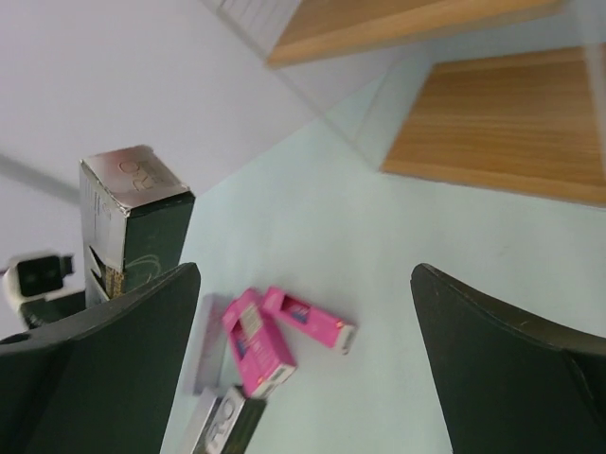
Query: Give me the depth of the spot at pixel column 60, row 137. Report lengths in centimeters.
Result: 78.0 centimeters
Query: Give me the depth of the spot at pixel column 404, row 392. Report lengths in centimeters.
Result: 40.1 centimeters
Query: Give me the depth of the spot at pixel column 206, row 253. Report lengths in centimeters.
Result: 81.3 centimeters
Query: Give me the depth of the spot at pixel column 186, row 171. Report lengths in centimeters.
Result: 87.1 centimeters
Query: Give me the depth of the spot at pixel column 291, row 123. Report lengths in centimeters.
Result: 74.9 centimeters
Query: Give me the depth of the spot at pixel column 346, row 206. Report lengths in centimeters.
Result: 57.7 centimeters
